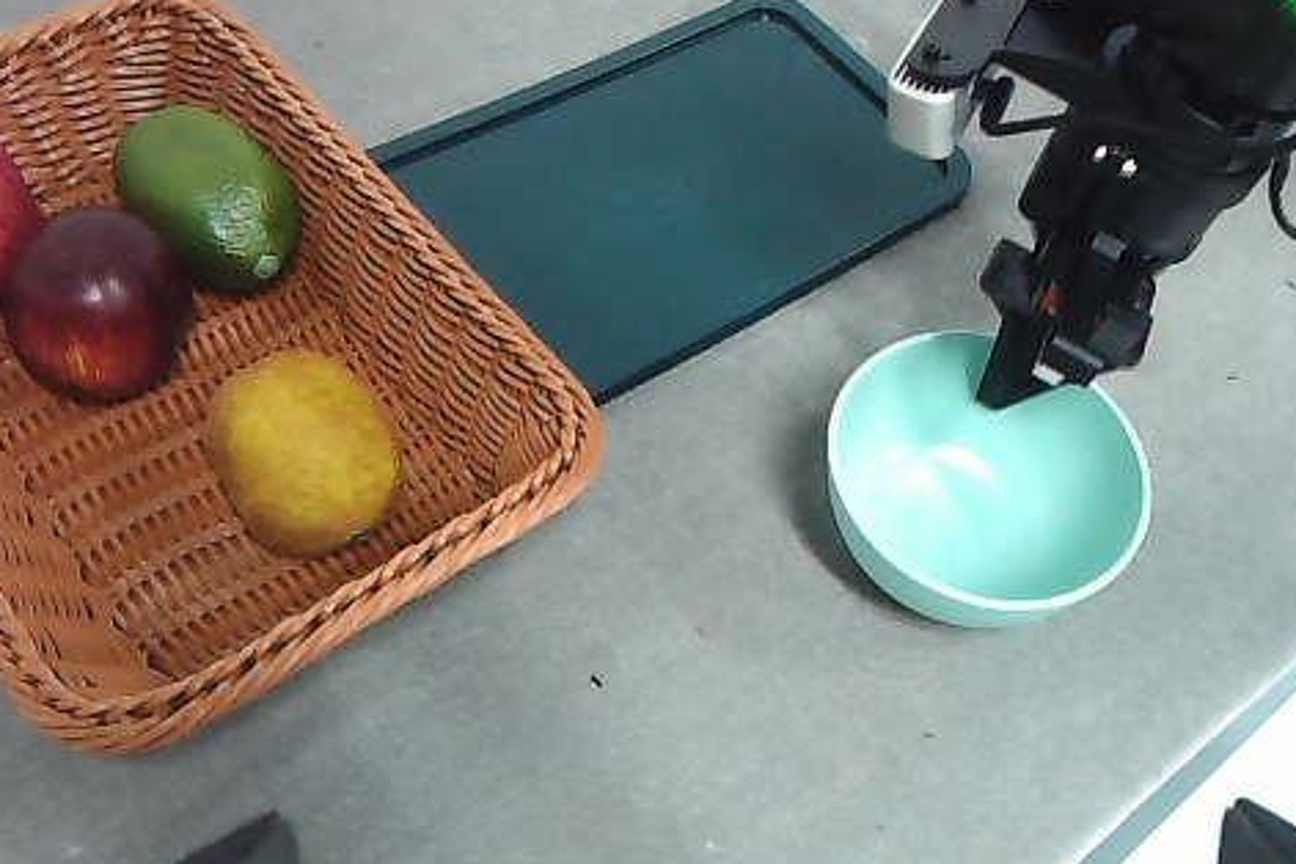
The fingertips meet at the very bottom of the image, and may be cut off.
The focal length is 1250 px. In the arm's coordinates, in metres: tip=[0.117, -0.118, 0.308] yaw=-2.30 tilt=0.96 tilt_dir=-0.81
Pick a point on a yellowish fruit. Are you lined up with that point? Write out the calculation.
Yellowish fruit: at (304, 449)
Going straight down, the gripper lands: below the picture
Gap right in the picture: about -0.129 m
Gap up in the picture: about 0.212 m
Picture right, in the arm's axes = (cos(yaw), sin(yaw)) = (cos(-2.30), sin(-2.30)) = (-0.666, -0.746)
Picture up, in the arm's axes = (-sin(yaw), cos(yaw)) = (0.746, -0.666)
Move = gap right * picture right + gap up * picture up = -0.129 * (-0.666, -0.746) + 0.212 * (0.746, -0.666) = (0.244, -0.045) m
Goal = tip + move = (0.117, -0.118) + (0.244, -0.045) = (0.361, -0.163) m
Length of the move = sqrt(0.244^2 + (-0.045)^2) = 0.248 m
Lined up (within 0.02 m)? 0.248 >= 0.02, so no
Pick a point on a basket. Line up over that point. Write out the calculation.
Basket: at (31, 623)
Going straight down, the gripper lands: below the picture
Gap right in the picture: about -0.194 m
Gap up in the picture: about 0.143 m
Picture right, in the arm's axes = (cos(yaw), sin(yaw)) = (cos(-2.30), sin(-2.30)) = (-0.666, -0.746)
Picture up, in the arm's axes = (-sin(yaw), cos(yaw)) = (0.746, -0.666)
Move = gap right * picture right + gap up * picture up = -0.194 * (-0.666, -0.746) + 0.143 * (0.746, -0.666) = (0.236, 0.049) m
Goal = tip + move = (0.117, -0.118) + (0.236, 0.049) = (0.353, -0.069) m
Length of the move = sqrt(0.236^2 + 0.049^2) = 0.241 m
Lined up already (within 0.02 m)? 0.241 >= 0.02, so no
